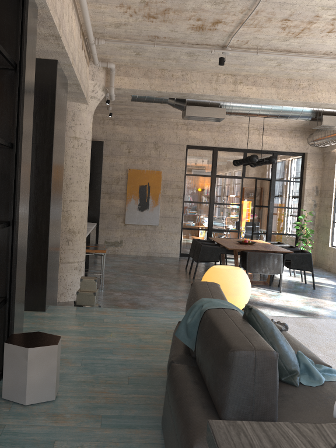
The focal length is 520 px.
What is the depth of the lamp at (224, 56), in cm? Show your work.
Opposite edges: (225, 47), (221, 66)
True size ≈ 24.7 cm
Size in the image = sqrt((225 - 221)^2 + (66 - 47)^2) = 19 px
Depth = focal length * true size / size in the image = 520 * 24.7 / 19 = 676.0 cm
